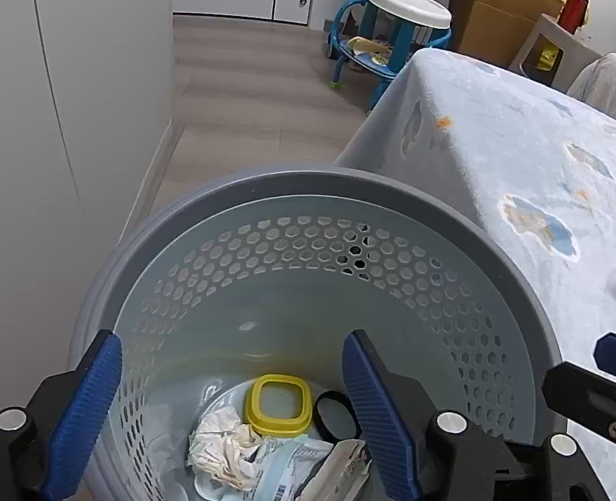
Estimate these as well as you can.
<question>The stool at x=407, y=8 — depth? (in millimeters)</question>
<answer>roughly 962 mm</answer>
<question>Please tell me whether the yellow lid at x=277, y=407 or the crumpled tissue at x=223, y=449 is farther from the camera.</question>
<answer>the yellow lid</answer>
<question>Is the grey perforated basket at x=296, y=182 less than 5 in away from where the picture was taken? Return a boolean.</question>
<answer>false</answer>
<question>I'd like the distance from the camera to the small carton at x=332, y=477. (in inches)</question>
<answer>roughly 13.7 in</answer>
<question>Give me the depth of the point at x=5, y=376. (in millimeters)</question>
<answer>roughly 339 mm</answer>
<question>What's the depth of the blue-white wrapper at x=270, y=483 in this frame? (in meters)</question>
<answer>roughly 0.328 m</answer>
